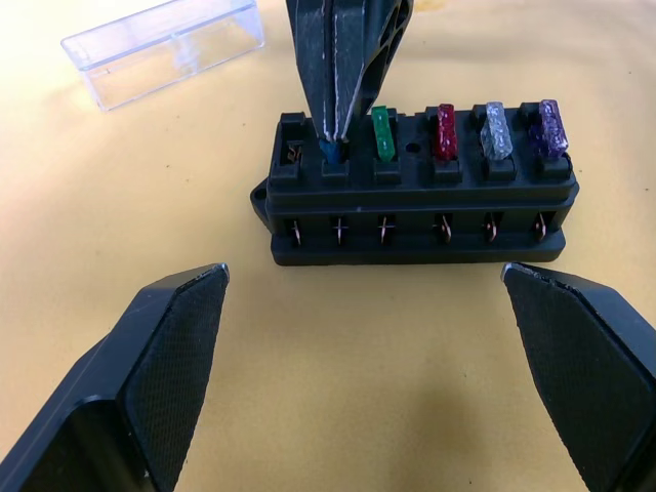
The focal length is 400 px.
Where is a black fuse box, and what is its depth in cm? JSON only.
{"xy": [413, 209], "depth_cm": 12.2}
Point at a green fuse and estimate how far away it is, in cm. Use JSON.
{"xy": [379, 113], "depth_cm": 12.6}
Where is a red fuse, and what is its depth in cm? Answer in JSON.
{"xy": [447, 138], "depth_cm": 11.9}
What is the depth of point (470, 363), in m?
0.113
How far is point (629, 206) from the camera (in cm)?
14.1
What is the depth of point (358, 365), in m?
0.116
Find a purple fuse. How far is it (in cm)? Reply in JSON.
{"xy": [551, 138], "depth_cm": 11.6}
